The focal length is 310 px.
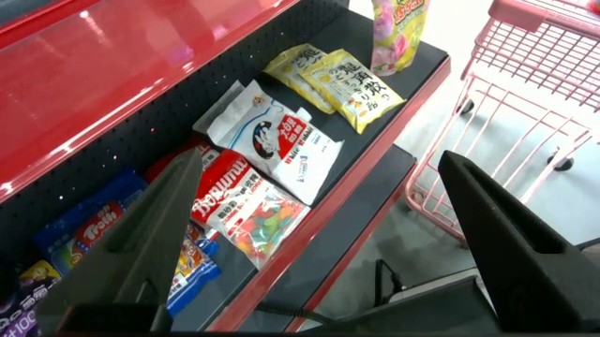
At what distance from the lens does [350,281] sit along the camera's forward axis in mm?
921

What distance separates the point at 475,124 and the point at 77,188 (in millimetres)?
1266

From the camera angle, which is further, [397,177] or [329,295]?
[397,177]

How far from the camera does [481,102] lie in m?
1.20

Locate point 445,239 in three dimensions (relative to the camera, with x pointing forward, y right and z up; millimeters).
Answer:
(977, 464, -208)

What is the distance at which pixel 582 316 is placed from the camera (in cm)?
6.3

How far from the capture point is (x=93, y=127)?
11.2 cm

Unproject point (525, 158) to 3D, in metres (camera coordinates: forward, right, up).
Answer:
(1.101, 0.814, 0.058)

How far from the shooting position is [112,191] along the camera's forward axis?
48.2cm

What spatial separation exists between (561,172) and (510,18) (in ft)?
3.03

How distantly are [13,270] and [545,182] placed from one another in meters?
1.44

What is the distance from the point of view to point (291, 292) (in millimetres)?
813

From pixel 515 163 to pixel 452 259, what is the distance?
459 mm

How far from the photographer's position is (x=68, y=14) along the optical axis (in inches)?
3.82

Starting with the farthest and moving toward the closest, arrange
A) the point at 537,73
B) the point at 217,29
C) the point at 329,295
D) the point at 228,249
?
the point at 329,295 > the point at 537,73 > the point at 228,249 > the point at 217,29

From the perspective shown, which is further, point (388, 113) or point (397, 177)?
point (397, 177)

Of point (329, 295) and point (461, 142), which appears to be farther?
point (461, 142)

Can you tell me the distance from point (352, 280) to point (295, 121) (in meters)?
0.59

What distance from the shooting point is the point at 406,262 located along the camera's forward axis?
3.122 feet

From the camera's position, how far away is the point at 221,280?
0.44 m

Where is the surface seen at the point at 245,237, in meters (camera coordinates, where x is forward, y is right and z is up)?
(0.463, -0.084, -0.096)

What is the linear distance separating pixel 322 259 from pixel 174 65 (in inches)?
31.13

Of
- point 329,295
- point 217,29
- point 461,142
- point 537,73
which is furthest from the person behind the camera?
point 461,142
